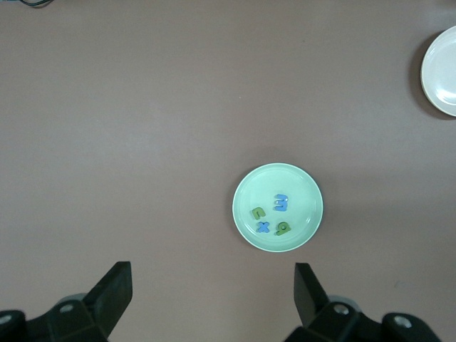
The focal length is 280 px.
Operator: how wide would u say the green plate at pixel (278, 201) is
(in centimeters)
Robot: 20.0 cm
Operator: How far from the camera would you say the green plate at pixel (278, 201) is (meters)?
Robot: 0.631 m
